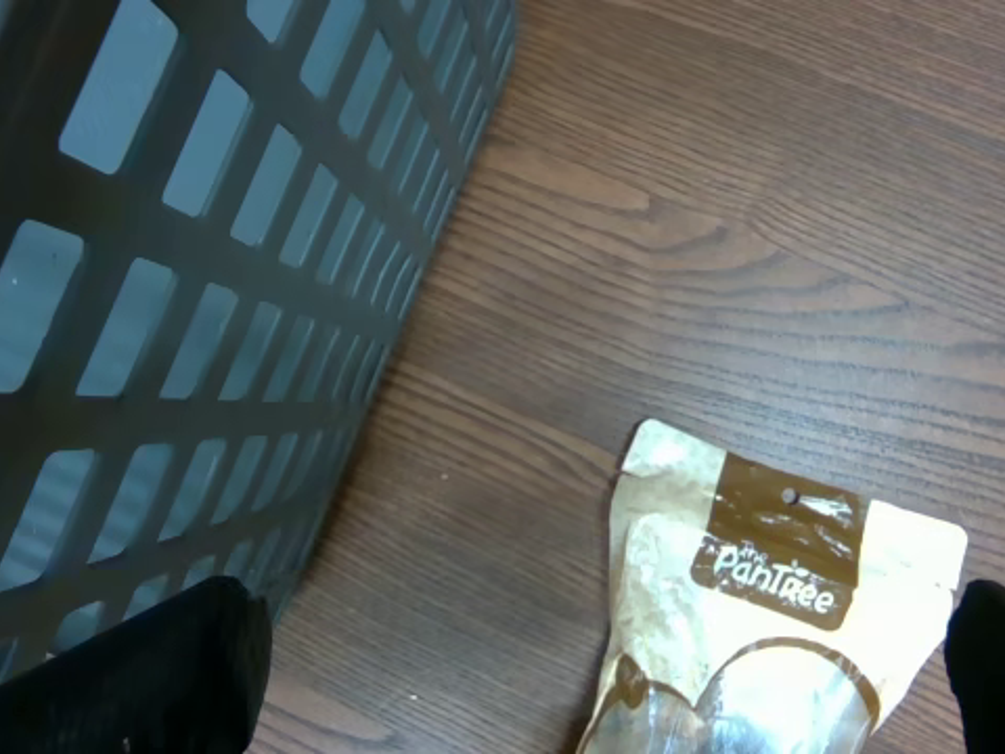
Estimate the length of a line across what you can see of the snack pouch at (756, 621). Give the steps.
Actual span ≈ 14.5 cm
Edges: (610, 585), (923, 663)
Span in the image = sqrt((923 - 610)^2 + (663 - 585)^2) = 323 px
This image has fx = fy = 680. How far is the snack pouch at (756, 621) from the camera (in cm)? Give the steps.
Distance = focal length * actual span / span in the image = 680 * 14.5 / 323 = 30.5 cm
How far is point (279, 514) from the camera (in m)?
0.237
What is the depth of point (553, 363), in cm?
33.1
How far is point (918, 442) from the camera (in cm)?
32.1
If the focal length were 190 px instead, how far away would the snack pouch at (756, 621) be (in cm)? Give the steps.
Distance = focal length * actual span / span in the image = 190 * 14.5 / 323 = 8.5 cm
